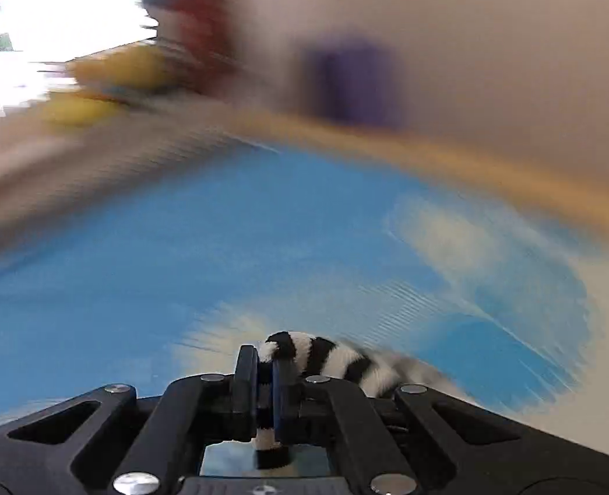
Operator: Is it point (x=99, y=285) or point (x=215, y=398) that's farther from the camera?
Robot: point (x=99, y=285)
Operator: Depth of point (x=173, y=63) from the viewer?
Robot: 121.5 centimeters
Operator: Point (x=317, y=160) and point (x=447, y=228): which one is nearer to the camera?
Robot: point (x=447, y=228)
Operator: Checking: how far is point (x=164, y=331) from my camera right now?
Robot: 46.9 centimeters
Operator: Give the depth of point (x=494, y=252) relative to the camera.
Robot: 48.7 centimeters
